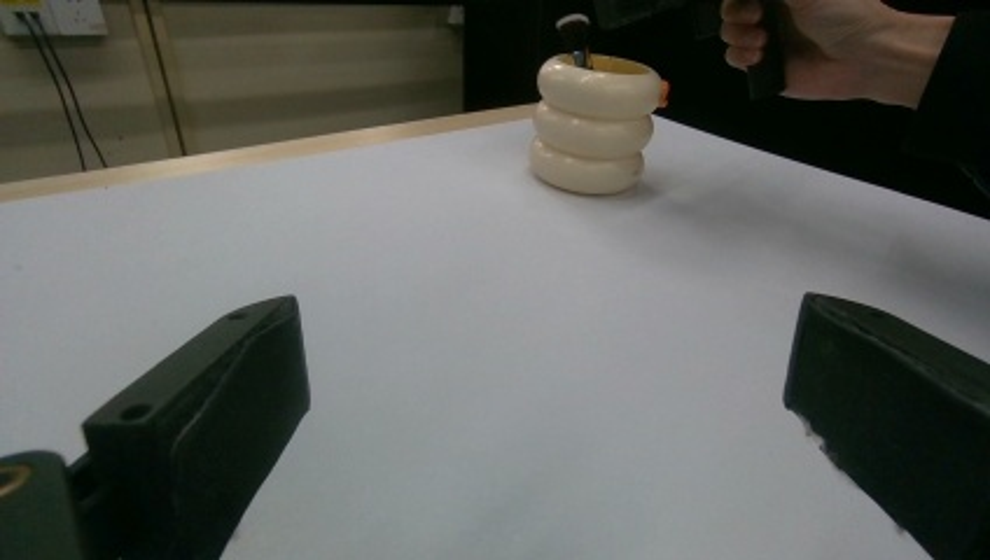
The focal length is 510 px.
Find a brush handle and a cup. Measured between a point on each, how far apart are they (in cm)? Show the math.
Brush handle: at (769, 82), depth ≈ 37.3 cm
Cup: at (591, 122), depth ≈ 39.7 cm
Offset in the image plane ≈ 13.0 cm
Depth offset = 39.7 − 37.3 = 2.4 cm
Total distance = √(offset in the image plane² + depth offset²) = √(13.0² + 2.4²) = 13.2 cm
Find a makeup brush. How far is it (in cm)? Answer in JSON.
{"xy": [575, 26], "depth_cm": 42.1}
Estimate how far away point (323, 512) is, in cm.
17.8
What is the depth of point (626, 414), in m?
0.230
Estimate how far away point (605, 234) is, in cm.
37.5
